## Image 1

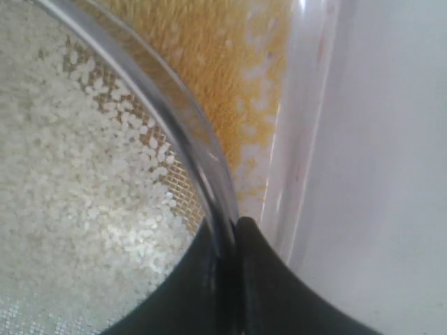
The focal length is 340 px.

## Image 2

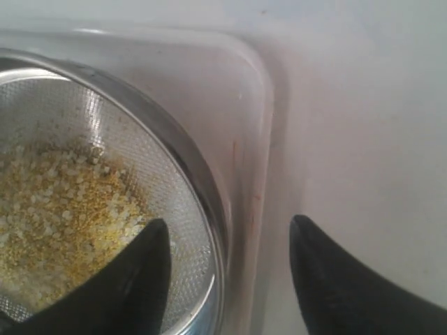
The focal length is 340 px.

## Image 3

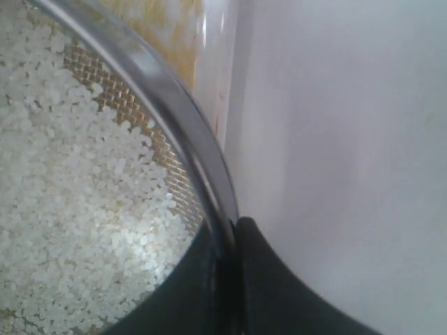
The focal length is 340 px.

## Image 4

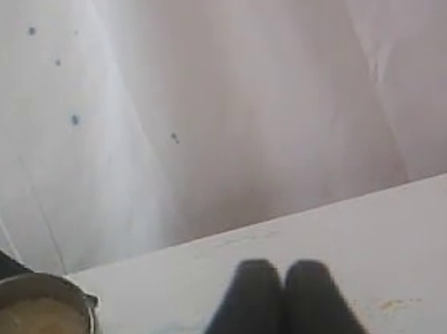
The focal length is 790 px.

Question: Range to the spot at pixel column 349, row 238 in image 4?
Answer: about 68.4cm

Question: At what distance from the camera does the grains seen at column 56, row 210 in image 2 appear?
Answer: about 20.3cm

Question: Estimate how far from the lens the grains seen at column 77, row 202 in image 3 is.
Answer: about 14.4cm

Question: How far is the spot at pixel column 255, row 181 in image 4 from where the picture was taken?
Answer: about 86.0cm

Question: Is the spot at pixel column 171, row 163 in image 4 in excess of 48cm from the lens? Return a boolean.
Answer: true

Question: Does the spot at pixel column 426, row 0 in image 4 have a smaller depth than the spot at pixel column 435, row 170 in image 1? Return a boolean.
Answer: false

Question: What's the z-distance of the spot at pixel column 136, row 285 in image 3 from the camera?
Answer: about 14.7cm

